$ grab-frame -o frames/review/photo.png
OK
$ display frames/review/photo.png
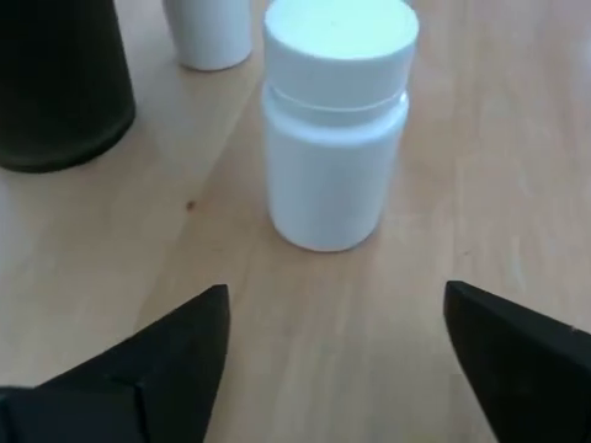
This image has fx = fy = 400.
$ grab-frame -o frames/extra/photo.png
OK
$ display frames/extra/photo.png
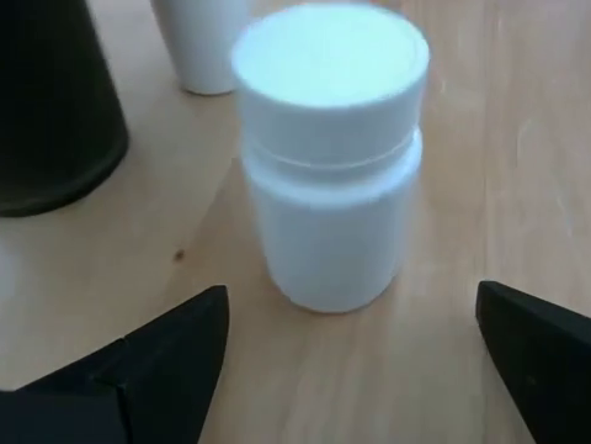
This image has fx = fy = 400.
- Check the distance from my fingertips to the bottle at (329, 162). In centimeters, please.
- About 5.1 cm straight-line.
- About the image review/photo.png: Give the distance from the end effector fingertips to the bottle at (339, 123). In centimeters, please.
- Something like 4.6 cm.
